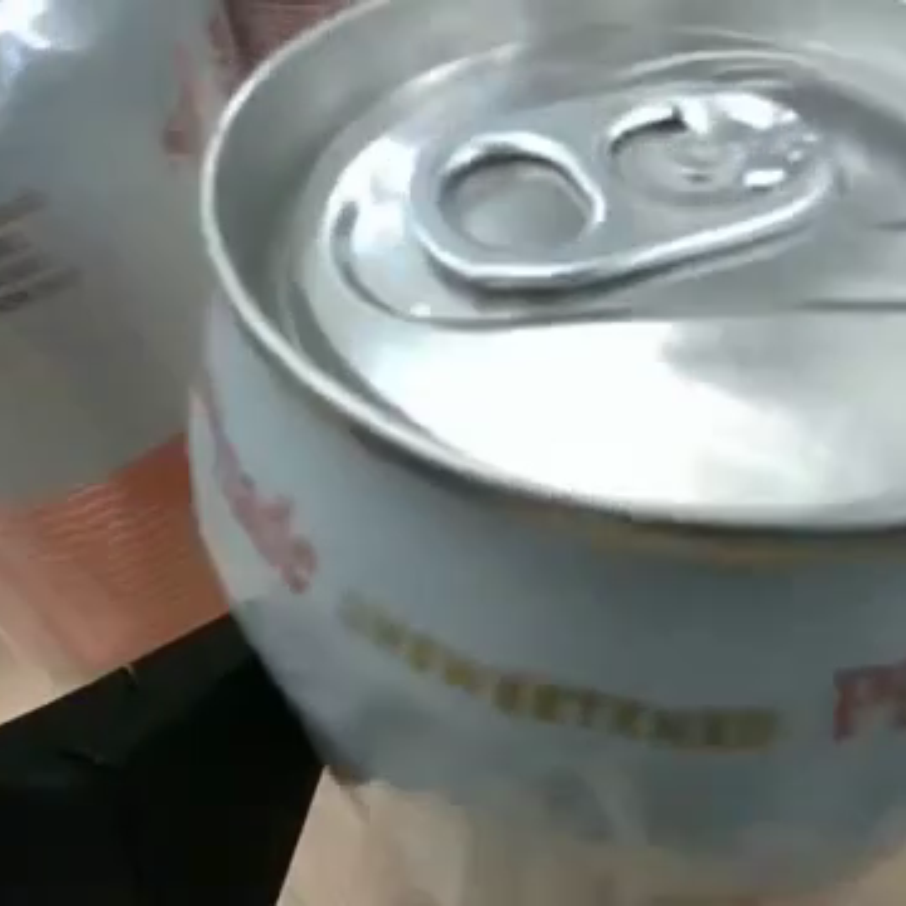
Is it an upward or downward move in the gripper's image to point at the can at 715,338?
Move up in the image.

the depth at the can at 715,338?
Approximately 7.7 cm.

